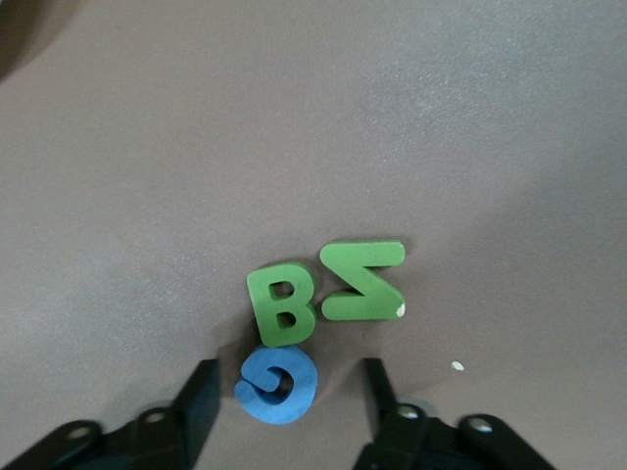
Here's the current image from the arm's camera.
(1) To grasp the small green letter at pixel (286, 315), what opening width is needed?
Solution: 0.9 in.
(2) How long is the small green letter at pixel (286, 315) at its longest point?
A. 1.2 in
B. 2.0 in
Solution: A
